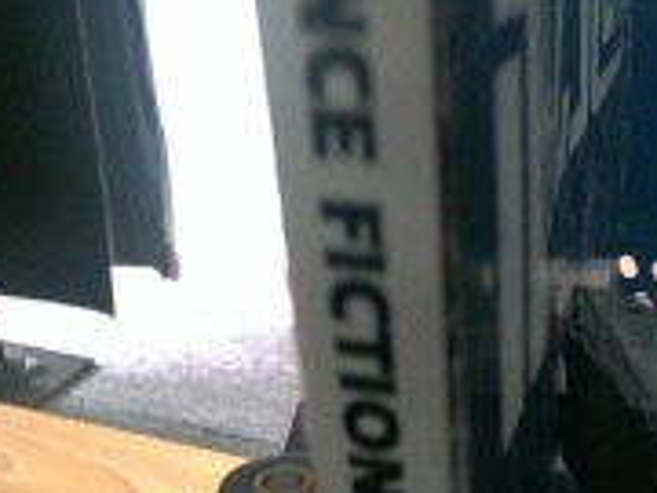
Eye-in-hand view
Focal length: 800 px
What's the depth of the book at <388, 290> in this frame (millimeters)? 43
What's the distance between the surface at <432, 133> and the book at <388, 290> (millimeters)? 9
Find the depth of the surface at <355, 432>. In millimeters, please. 47
What's the camera's distance to the surface at <231, 348> (millimeters)? 1659
What depth would a depth sensor at the camera report for the surface at <166, 217> (millimeters)? 1922
